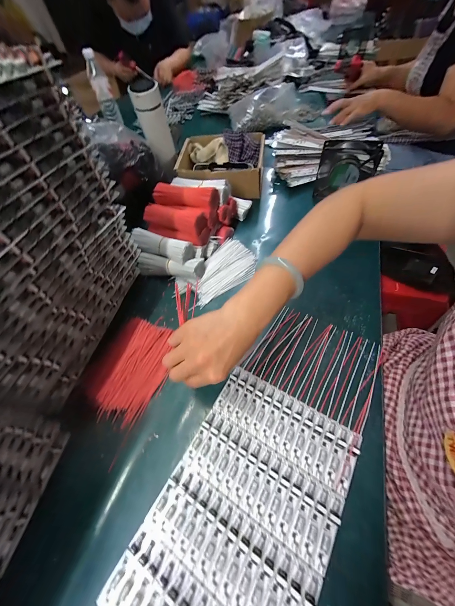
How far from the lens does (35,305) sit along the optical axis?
0.881 ft

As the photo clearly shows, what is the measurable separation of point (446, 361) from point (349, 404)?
138mm

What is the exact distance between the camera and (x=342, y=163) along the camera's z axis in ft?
1.632

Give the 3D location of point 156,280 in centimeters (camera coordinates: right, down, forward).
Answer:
(-15.7, -5.1, 50.0)

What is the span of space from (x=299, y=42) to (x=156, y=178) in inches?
50.62

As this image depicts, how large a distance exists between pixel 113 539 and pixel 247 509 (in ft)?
0.548

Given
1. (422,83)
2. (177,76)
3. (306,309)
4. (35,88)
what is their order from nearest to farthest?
1. (35,88)
2. (306,309)
3. (422,83)
4. (177,76)

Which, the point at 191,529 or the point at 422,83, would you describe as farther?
the point at 422,83

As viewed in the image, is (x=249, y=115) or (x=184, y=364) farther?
(x=249, y=115)

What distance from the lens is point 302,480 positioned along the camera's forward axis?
0.283m

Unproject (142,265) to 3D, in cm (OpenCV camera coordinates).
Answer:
(-18.5, -8.2, 49.2)

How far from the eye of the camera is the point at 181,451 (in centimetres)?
31.4

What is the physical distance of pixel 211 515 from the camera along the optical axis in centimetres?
26.5

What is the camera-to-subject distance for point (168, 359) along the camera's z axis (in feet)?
0.878

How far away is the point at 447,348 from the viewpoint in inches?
9.21

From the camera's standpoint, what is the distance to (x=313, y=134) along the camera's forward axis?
0.612 m

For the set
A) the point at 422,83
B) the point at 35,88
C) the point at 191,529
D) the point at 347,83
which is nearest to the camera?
the point at 35,88

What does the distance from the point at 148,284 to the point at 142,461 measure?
1.057 ft

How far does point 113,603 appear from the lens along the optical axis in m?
0.240

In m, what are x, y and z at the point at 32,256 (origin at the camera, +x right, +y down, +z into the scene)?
(-0.214, -0.051, 0.247)

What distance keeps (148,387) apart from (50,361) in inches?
5.50

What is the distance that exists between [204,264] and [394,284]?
583mm

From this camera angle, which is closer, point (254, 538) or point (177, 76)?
point (254, 538)
